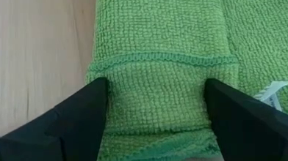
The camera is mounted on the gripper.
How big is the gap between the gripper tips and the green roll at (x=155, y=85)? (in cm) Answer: around 0.5 cm
